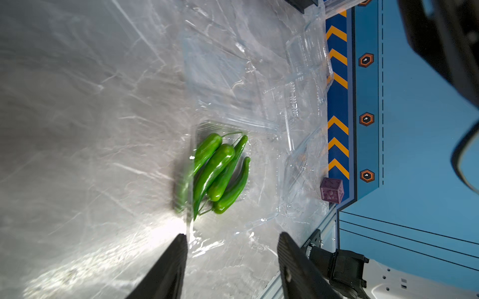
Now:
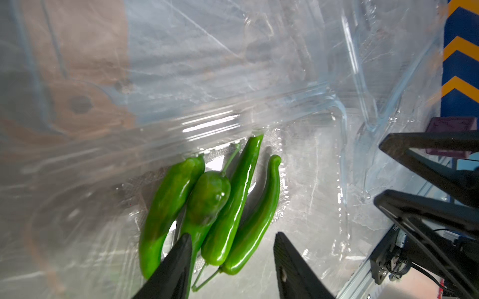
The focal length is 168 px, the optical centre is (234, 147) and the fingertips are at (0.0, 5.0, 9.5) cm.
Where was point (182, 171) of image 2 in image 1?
[215, 139]
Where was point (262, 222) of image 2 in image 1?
[236, 192]
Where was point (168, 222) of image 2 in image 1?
[202, 162]
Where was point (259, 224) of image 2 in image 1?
[235, 192]
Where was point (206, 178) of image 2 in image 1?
[224, 147]
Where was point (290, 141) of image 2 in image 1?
[254, 155]
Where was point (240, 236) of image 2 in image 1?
[226, 193]
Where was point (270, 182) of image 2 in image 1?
[243, 169]
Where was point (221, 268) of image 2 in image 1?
[214, 206]
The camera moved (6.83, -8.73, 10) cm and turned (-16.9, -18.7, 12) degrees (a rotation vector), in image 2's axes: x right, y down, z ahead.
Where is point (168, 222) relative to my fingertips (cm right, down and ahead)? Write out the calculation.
Match in image 1: (202, 162)
Lens distortion: small
Corrected for the turn = (202, 162) rotated by (16.9, 18.7, -12) degrees = (256, 112)
Shift in y = 112 - 222 = -110 px
Pixels from centre = 112 - 147 = -35 px
Depth = (focal length * move down - pixels from centre * move ahead) / shift = (168 * (-8.73) - (-35) * 10) / (-110) = (-1466.64 - (-350)) / (-110) = -1116.64 / (-110) = 10.2 cm
Right of the camera ~ -4.0 cm
Down from the camera ~ 4.3 cm
From the fingertips = (right, down, depth) - fingertips = (-4.0, 4.3, 10.2) - (0.0, 5.0, 9.5) = (-4.0, -0.7, 0.7) cm
If I closed now, would that point be between the fingertips? maybe
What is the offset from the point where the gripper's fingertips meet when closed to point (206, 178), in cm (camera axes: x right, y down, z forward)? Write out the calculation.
Match in image 1: (224, 147)
Lens distortion: small
Corrected for the turn = (224, 147) rotated by (16.9, 18.7, -12) degrees = (275, 91)
Shift in y = 91 - 178 = -87 px
Pixels from centre = 91 - 147 = -56 px
Depth = (focal length * move down - pixels from centre * move ahead) / shift = (168 * (-8.73) - (-56) * 10) / (-87) = (-1466.64 - (-560)) / (-87) = -906.64 / (-87) = 10.4 cm
Right of the camera = (x - centre x) * depth / focal length = (206 - 234) * 10.4 / 168 = -1.7 cm
Down from the camera = (y - centre y) * depth / focal length = (178 - 147) * 10.4 / 168 = 1.9 cm
From the fingertips = (right, down, depth) - fingertips = (-1.7, 1.9, 10.4) - (0.0, 5.0, 9.5) = (-1.7, -3.1, 0.9) cm
If I closed now, would that point be between the fingertips? no
